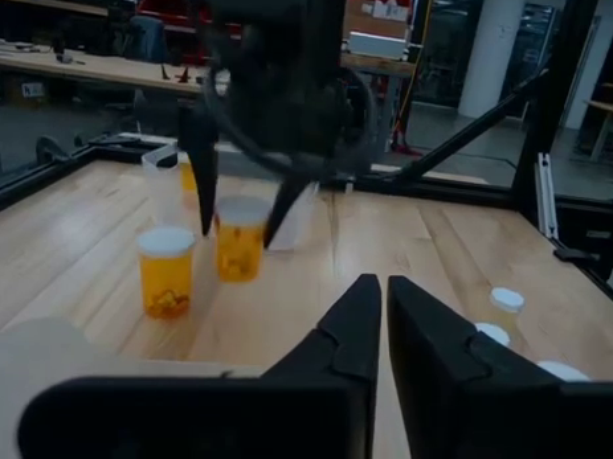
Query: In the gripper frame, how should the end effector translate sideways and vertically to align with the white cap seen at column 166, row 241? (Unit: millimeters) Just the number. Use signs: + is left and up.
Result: (163, -77)
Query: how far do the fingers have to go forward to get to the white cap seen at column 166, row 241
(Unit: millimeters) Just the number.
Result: 230
